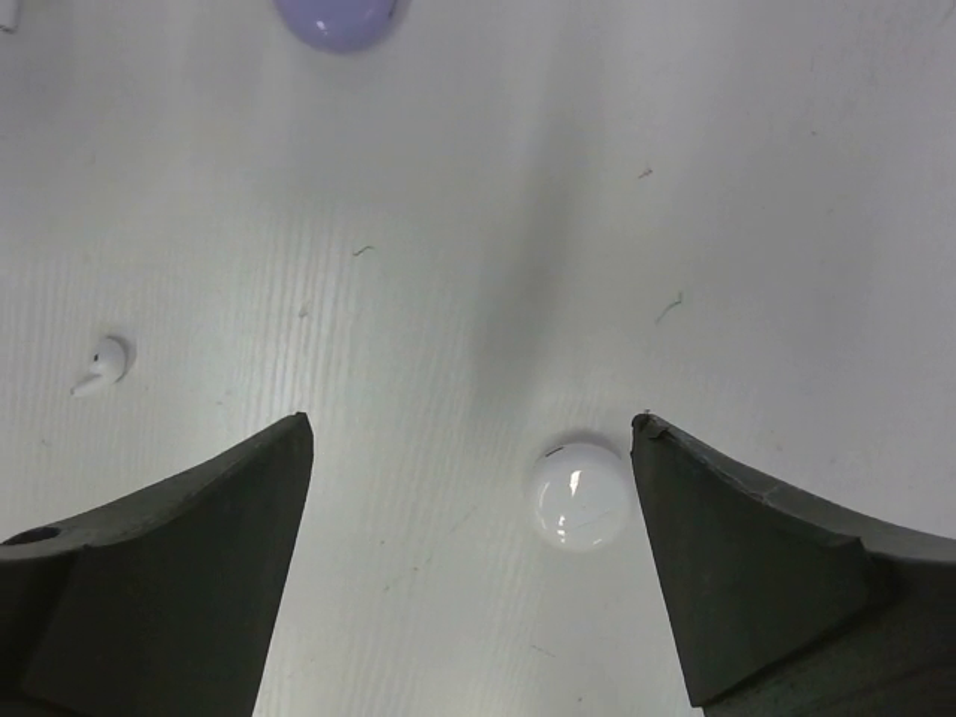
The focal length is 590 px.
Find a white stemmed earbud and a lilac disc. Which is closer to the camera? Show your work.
White stemmed earbud: at (111, 359), depth ≈ 25.7 cm
Lilac disc: at (339, 26), depth ≈ 22.1 cm
Depths: 22.1 < 25.7
Closer: lilac disc
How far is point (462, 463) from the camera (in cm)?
27.0
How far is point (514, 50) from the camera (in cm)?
23.9
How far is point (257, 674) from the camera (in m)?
0.113
